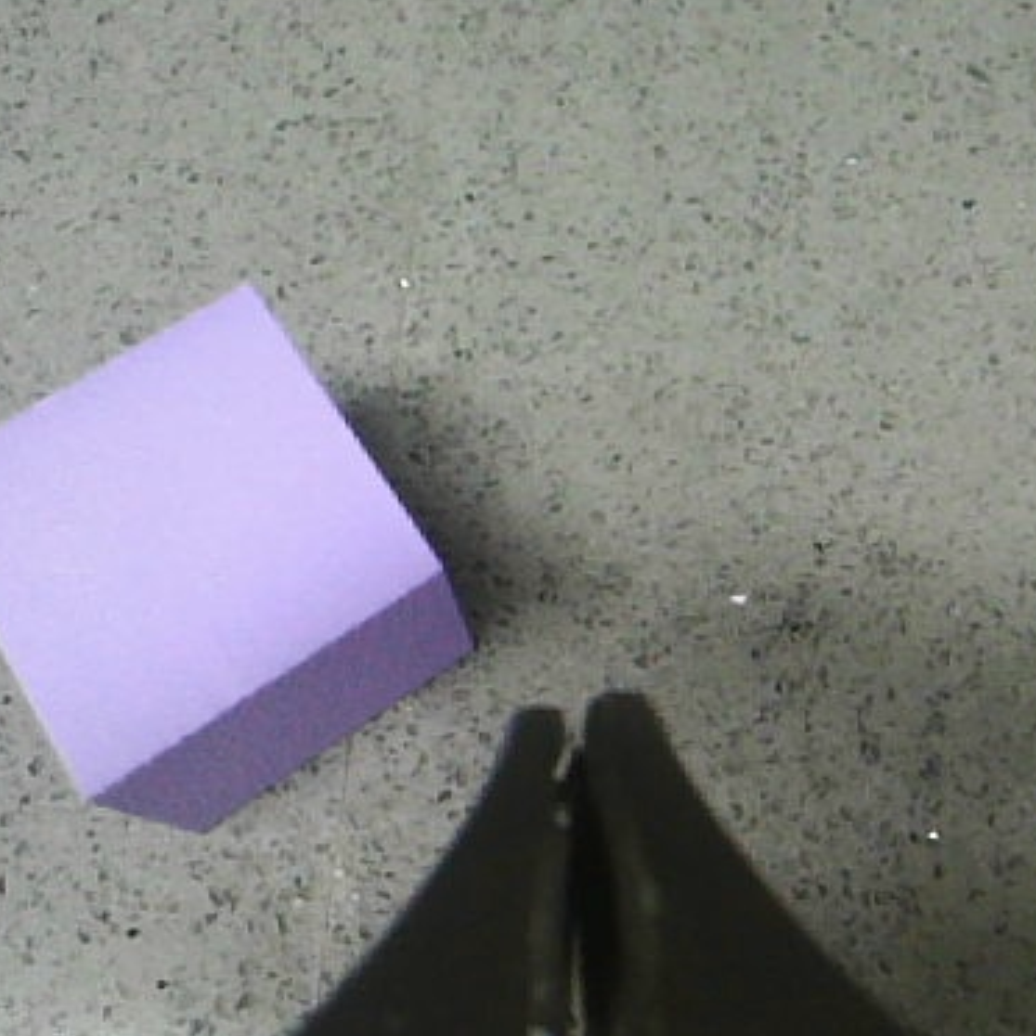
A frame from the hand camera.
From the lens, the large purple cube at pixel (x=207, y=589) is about 20.8cm away.
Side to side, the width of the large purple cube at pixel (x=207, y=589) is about 6.0cm.
